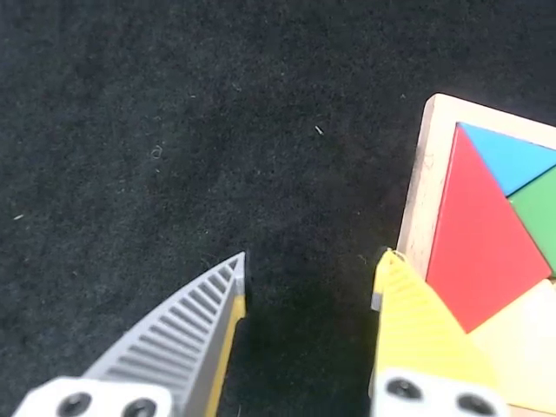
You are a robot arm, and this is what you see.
Pixel (33, 176) has a depth from the camera of six inches.
The estimated depth of pixel (184, 50) from the camera is six inches.
Pixel (106, 163) has a depth from the camera of six inches.
The distance separating pixel (140, 402) and pixel (106, 163) is roughly four inches.
